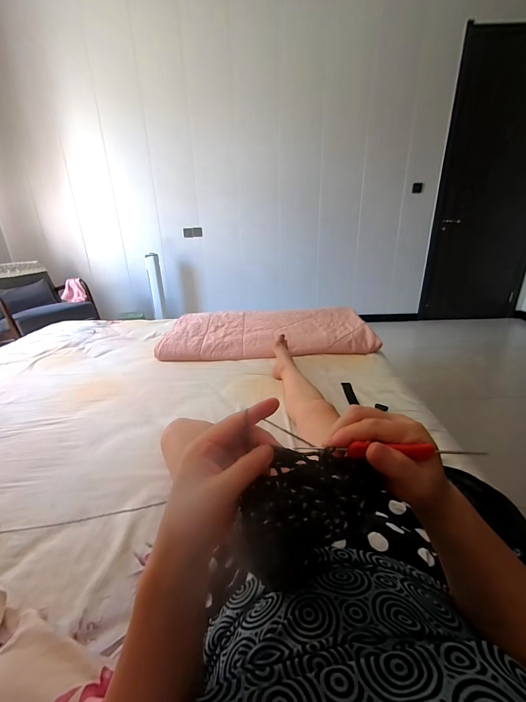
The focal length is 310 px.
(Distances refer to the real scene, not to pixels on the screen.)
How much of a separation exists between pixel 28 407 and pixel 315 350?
1013mm

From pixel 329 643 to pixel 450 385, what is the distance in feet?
6.541

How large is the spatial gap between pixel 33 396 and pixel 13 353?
478mm

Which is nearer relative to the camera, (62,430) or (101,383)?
(62,430)

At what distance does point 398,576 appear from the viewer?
0.309m

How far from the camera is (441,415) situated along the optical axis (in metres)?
1.907

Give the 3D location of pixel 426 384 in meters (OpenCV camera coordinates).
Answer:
(1.052, 0.215, 1.977)

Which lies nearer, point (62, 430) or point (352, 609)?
point (352, 609)

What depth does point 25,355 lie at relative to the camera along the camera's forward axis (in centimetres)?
132.3

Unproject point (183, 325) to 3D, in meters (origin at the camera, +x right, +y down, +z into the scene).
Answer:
(-0.375, -0.121, 1.449)

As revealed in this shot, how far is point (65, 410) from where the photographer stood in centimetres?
95.4

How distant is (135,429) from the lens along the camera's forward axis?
0.865 m

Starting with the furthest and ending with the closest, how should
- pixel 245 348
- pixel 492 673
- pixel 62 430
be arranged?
pixel 245 348 > pixel 62 430 > pixel 492 673

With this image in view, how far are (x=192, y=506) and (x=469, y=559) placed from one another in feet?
0.796

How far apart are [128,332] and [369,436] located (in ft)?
5.156

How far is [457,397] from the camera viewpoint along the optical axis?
1.873m

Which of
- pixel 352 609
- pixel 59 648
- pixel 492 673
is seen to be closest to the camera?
pixel 492 673

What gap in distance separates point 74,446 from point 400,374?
192.5 centimetres

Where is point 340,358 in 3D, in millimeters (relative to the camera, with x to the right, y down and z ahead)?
(306, 30, 1212)

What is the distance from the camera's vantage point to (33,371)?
121.7cm

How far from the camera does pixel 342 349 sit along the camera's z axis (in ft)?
4.146

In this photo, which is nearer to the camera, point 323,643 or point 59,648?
point 323,643

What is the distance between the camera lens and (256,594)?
1.085ft
